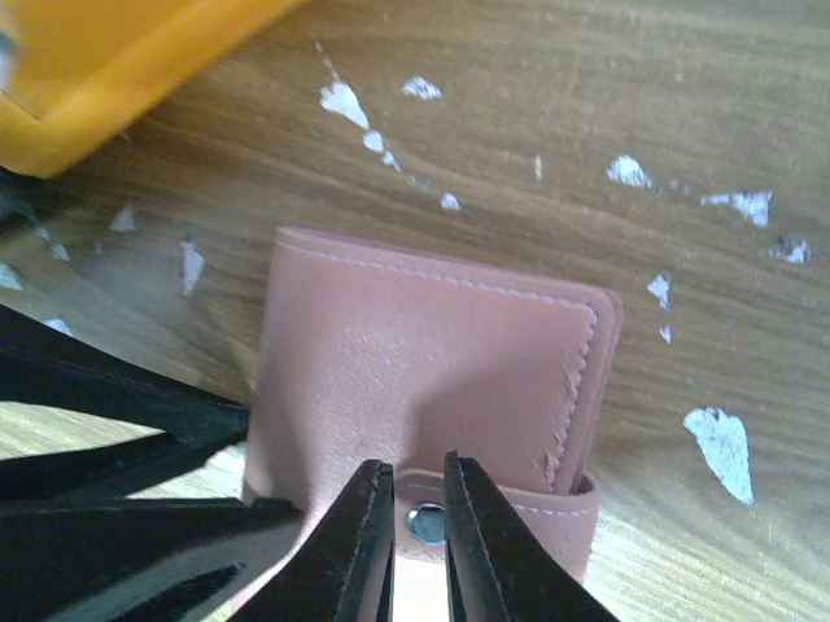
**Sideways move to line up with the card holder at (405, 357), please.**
It's 0.003 metres to the left.

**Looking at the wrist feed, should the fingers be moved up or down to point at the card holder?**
Up in the wrist-cam view.

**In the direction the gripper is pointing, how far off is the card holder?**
Roughly 0.018 metres.

